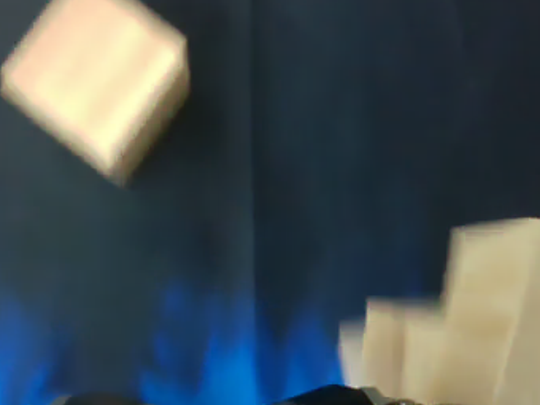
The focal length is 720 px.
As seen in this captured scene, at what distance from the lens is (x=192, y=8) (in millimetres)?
396

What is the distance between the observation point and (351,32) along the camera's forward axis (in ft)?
1.32

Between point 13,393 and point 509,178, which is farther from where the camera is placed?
point 509,178

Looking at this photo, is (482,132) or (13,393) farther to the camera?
(482,132)

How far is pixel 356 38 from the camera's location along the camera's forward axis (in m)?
0.40

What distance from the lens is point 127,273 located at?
1.272 ft

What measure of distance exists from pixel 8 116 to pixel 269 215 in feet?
0.50

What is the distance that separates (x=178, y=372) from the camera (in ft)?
1.27

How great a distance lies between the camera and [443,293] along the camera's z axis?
0.40 metres

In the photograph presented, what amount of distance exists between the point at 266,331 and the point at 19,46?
20.6cm

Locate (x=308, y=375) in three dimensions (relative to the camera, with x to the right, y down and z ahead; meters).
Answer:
(0.021, 0.094, 0.393)

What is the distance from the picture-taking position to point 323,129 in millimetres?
399

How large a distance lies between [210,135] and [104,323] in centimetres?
11.8

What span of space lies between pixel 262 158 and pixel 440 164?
0.10m

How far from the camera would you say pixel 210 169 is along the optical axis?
393 millimetres

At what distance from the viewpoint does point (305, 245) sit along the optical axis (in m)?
0.40

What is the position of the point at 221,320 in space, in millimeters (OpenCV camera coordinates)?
(-26, 64, 391)

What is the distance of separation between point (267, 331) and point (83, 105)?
0.515ft

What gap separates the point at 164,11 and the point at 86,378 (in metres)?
0.20

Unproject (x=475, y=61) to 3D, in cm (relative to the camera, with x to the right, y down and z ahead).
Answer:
(11.4, -7.9, 40.7)
